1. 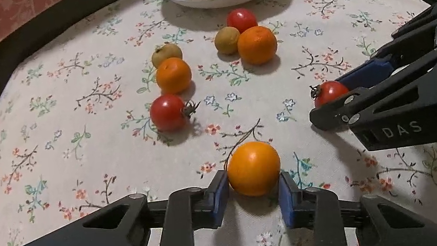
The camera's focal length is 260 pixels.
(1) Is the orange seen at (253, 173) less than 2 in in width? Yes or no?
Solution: yes
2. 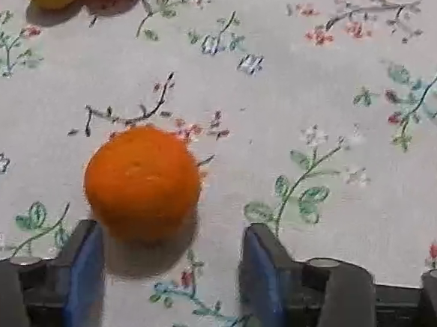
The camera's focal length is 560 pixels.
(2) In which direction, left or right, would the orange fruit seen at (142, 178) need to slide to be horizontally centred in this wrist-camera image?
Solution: right
